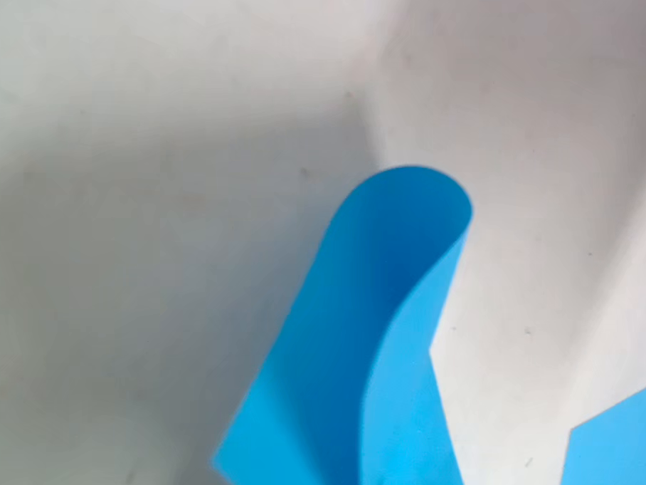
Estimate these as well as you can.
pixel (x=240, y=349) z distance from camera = 3 inches
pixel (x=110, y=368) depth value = 3 inches
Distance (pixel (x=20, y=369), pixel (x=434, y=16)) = 3 inches
